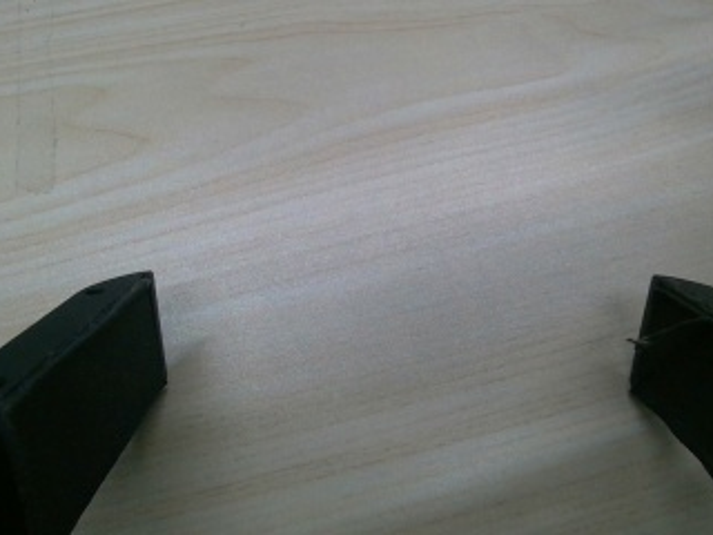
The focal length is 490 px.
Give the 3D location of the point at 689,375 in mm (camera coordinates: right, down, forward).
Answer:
(52, 17, 75)

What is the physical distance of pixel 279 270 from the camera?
0.360 ft

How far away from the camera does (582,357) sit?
101mm

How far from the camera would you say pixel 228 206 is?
4.61 inches

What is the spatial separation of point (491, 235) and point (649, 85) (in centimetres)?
6.9

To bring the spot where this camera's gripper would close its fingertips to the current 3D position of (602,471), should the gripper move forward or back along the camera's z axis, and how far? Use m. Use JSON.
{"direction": "back", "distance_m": 0.022}

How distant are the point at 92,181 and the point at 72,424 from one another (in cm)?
7.6

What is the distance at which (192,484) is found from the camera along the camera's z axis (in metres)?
0.09

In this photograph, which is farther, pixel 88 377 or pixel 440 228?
pixel 440 228

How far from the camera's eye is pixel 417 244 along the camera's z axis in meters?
0.11

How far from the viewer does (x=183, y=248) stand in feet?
0.37

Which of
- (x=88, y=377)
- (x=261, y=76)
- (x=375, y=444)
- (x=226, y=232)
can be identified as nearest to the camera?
(x=88, y=377)

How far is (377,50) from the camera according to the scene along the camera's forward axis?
0.14 m

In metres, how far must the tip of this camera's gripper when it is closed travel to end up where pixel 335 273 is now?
0.02

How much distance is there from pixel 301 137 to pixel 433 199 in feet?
0.13

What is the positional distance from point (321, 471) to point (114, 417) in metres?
0.04

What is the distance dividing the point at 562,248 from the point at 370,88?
0.07m

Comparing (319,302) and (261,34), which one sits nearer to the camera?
(319,302)

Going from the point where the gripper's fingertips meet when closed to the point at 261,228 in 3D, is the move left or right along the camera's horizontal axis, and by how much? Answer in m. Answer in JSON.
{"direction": "left", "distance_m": 0.032}

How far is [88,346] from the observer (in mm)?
67

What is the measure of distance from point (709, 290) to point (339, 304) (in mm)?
67

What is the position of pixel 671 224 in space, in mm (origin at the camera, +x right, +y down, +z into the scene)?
(75, -10, 115)

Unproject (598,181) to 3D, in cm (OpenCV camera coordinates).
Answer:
(6.0, -2.1, 12.0)

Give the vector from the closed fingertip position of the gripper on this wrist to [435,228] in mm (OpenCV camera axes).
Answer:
(10, -17, 1)

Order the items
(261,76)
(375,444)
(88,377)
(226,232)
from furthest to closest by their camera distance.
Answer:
(261,76) → (226,232) → (375,444) → (88,377)

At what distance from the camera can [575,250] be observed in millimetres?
112

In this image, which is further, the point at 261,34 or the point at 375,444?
the point at 261,34
